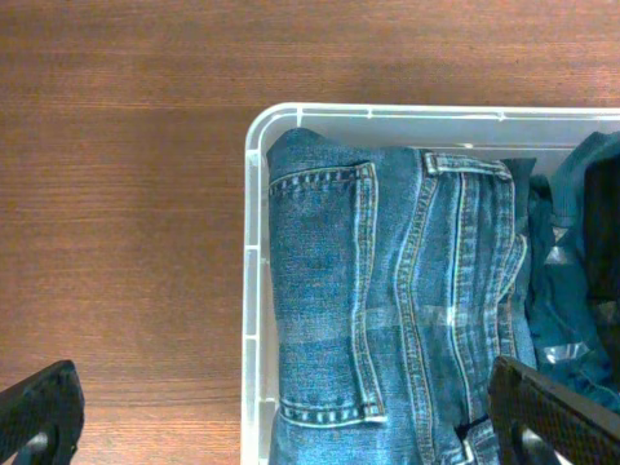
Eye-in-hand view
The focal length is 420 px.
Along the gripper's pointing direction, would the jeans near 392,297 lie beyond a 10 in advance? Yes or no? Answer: no
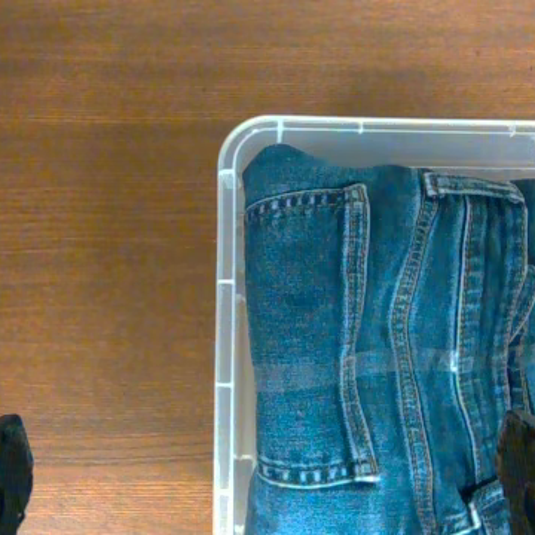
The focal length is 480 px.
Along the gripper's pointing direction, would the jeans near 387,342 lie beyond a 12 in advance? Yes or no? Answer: no
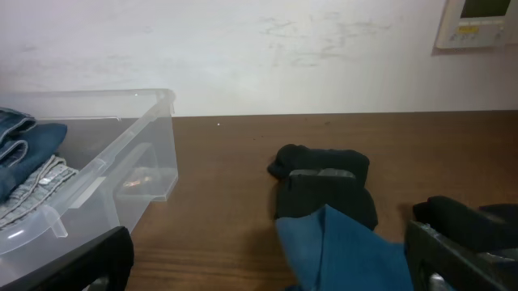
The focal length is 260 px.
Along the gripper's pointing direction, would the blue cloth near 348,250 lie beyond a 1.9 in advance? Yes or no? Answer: yes
